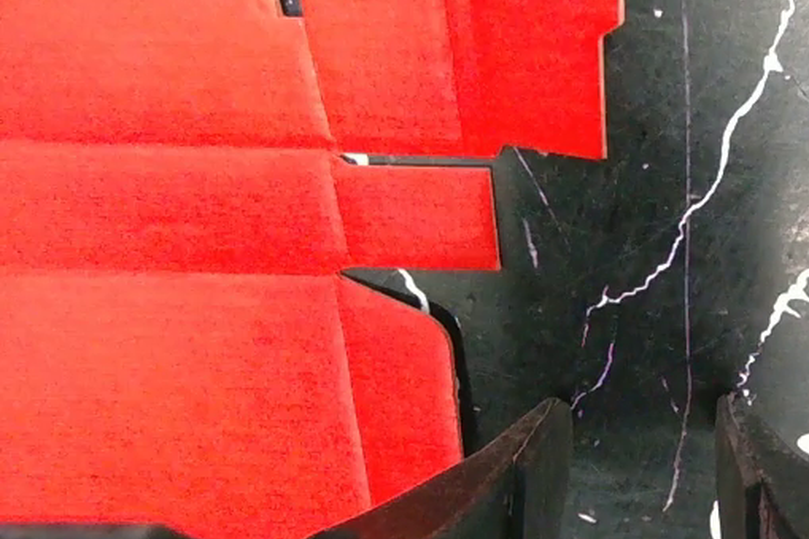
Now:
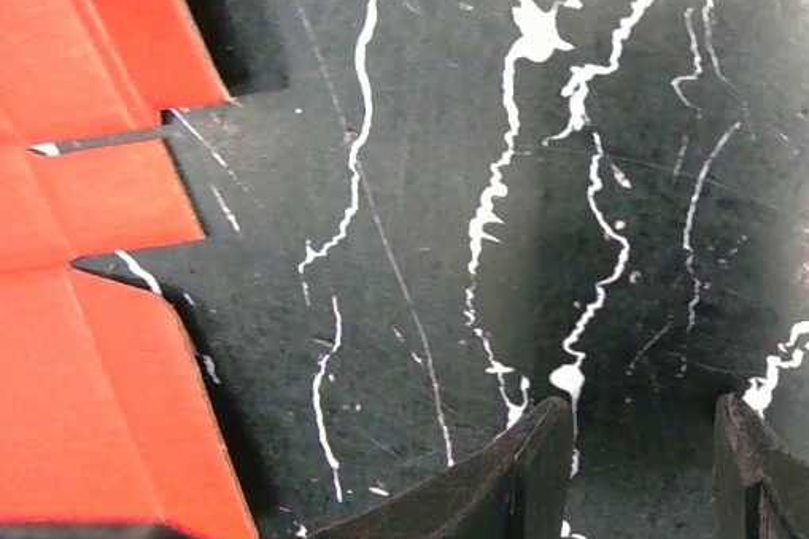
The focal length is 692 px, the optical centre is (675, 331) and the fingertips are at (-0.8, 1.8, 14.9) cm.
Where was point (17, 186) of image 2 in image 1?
[313, 189]
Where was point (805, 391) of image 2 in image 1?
out of view
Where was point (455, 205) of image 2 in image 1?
[770, 279]
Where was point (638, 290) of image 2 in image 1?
out of view
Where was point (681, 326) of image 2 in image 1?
out of view
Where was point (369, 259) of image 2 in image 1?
[663, 313]
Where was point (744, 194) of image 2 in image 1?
out of view
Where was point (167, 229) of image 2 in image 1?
[463, 256]
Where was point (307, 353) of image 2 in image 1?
[563, 389]
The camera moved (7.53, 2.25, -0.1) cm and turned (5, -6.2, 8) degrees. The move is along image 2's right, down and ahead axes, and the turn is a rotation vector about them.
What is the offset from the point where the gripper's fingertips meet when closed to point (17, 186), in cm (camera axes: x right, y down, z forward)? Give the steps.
Match in image 1: (313, 189)
Lens distortion: small
Without the rotation = (313, 189) rotated by (-5, 6.2, -8) degrees = (396, 300)
Shift in x = 396 - 17 = 379 px
Pixels from centre = 396 - 675 = -279 px
Depth = (focal length * move right - pixels from centre * move ahead) / shift = (692 * 7.53 - (-279) * (-0.1)) / 379 = (5210.76 - 27.9) / 379 = 5182.86 / 379 = 13.7 cm
Right of the camera: about -13.2 cm
Down from the camera: about -2.9 cm
From the fingertips = (right, down, depth) - fingertips = (-13.2, -2.9, 13.7) - (-0.8, 1.8, 14.9) = (-12.4, -4.7, -1.2) cm
Between the fingers? no
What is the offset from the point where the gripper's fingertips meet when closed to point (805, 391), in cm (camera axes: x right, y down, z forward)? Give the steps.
Match in image 1: out of view, so can't triangulate
Estimated depth: about 14.9 cm
Right of the camera = (x - centre x) * depth / focal length = (805 - 675) * 14.9 / 692 = 2.8 cm
Down from the camera = (y - centre y) * depth / focal length = (391 - 331) * 14.9 / 692 = 1.3 cm
From the fingertips = (right, down, depth) - fingertips = (2.8, 1.3, 14.9) - (-0.8, 1.8, 14.9) = (3.6, -0.5, 0.0) cm
Between the fingers? maybe
